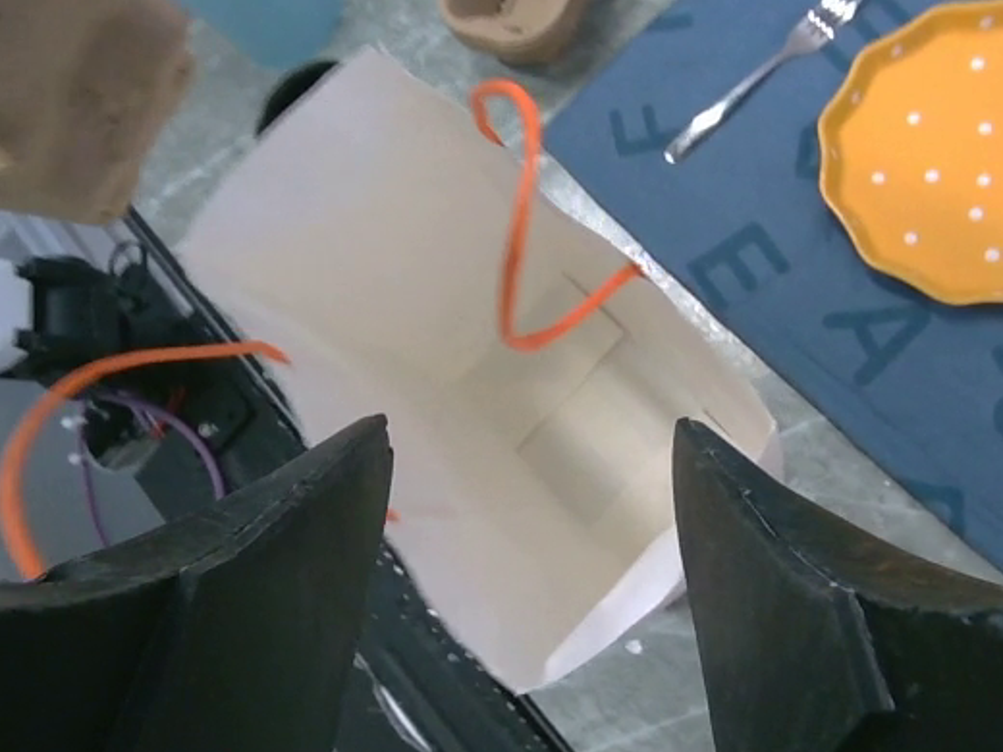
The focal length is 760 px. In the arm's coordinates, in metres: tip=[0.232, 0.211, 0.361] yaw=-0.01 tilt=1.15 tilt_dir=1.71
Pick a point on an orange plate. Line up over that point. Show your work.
Orange plate: at (988, 135)
Spot straight below the gripper: (729, 505)
Error right in the image: about 0.169 m
Error up in the image: about 0.217 m
Image right, in the arm's axes = (cos(yaw), sin(yaw)) = (cos(-0.01), sin(-0.01)) = (1.000, -0.010)
Image up, in the arm's axes = (-sin(yaw), cos(yaw)) = (0.010, 1.000)
Move = error right * image right + error up * image up = 0.169 * (1.000, -0.010) + 0.217 * (0.010, 1.000) = (0.171, 0.215) m
New position = tip + move = (0.232, 0.211) + (0.171, 0.215) = (0.403, 0.426) m
Distance to move = sqrt(0.171^2 + 0.215^2) = 0.275 m
Lined up already (within 0.02 m)? 0.275 >= 0.02, so no
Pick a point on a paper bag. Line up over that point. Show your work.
Paper bag: at (350, 245)
Spot straight below the gripper: (729, 505)
Error right in the image: about -0.143 m
Error up in the image: about 0.111 m
Image right, in the arm's axes = (cos(yaw), sin(yaw)) = (cos(-0.01), sin(-0.01)) = (1.000, -0.010)
Image up, in the arm's axes = (-sin(yaw), cos(yaw)) = (0.010, 1.000)
Move = error right * image right + error up * image up = -0.143 * (1.000, -0.010) + 0.111 * (0.010, 1.000) = (-0.142, 0.112) m
New position = tip + move = (0.232, 0.211) + (-0.142, 0.112) = (0.090, 0.323) m
Distance to move = sqrt((-0.142)^2 + 0.112^2) = 0.181 m
Lined up already (within 0.02 m)? 0.181 >= 0.02, so no
